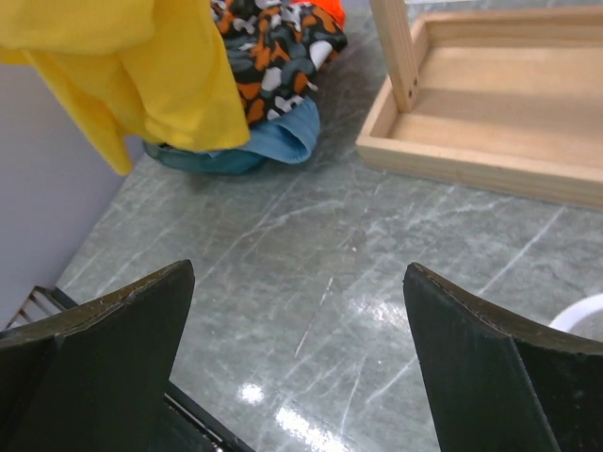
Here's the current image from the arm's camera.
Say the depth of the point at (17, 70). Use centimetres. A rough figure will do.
58

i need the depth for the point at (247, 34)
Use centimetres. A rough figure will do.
53

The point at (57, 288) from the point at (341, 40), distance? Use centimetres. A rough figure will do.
65

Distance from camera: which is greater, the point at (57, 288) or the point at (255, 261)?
point at (57, 288)

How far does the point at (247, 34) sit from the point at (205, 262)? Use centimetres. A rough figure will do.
34

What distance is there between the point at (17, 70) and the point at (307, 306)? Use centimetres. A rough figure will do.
59

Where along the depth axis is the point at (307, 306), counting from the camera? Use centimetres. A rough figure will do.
45

